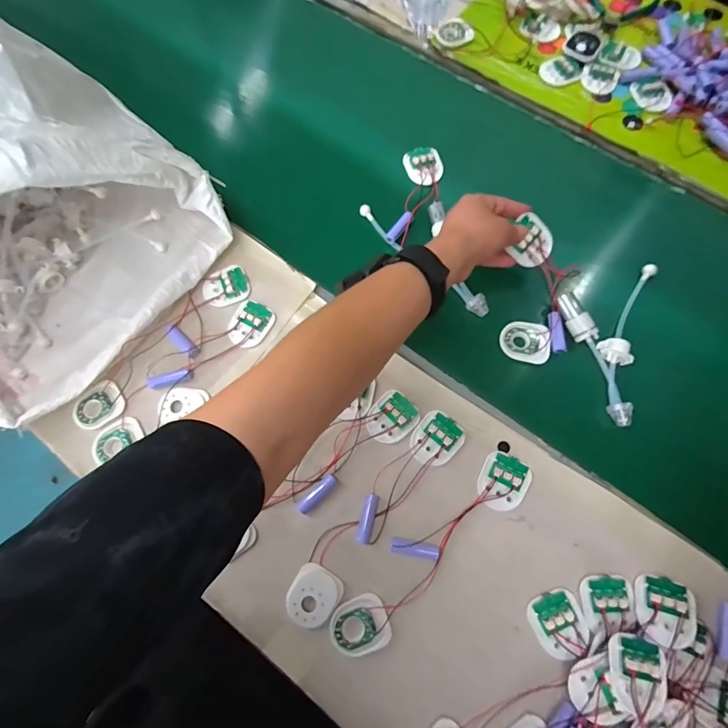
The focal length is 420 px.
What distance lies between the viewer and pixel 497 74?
0.625m

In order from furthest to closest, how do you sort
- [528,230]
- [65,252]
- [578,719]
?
[65,252], [528,230], [578,719]

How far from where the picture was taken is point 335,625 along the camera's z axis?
41.2cm

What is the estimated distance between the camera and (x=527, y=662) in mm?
397

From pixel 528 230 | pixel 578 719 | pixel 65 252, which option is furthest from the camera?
pixel 65 252

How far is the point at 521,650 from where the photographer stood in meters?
0.400

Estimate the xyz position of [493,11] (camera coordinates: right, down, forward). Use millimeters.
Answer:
(202, -549, 650)

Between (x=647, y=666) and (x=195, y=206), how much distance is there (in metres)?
0.663

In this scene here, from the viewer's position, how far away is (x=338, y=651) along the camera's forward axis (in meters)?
0.407

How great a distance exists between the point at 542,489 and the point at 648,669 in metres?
0.163

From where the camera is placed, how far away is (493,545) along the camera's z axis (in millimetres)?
431

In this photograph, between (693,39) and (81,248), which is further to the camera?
(693,39)

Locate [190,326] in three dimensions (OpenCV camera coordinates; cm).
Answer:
(-21.9, -4.7, 52.5)

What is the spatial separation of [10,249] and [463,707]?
2.419 ft

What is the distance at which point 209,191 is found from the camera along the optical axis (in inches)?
19.93

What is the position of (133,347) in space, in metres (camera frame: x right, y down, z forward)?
(-0.277, -0.019, 0.500)

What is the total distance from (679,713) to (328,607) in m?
0.318

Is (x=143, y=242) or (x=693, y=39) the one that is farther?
(x=693, y=39)

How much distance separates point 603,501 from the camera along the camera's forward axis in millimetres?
435

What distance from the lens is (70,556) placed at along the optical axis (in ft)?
0.585

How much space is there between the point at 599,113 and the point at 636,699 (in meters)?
0.691

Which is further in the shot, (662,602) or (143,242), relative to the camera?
(143,242)

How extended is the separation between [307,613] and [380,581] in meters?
0.079
